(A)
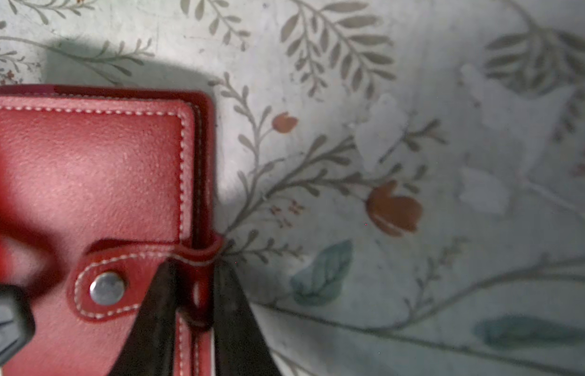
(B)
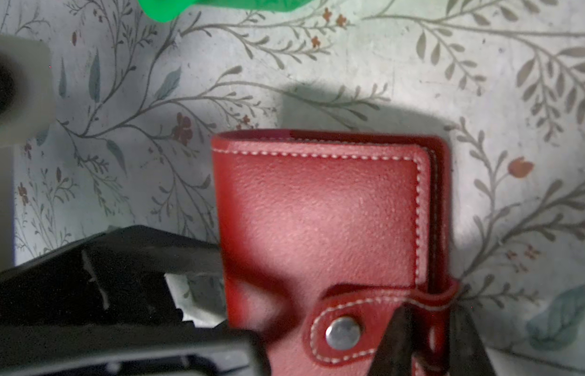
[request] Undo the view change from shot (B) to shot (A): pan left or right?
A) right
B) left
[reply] B) left
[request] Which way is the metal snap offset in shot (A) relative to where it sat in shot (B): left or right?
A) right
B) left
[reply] B) left
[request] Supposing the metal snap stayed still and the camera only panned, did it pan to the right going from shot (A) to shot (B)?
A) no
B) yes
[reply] A) no
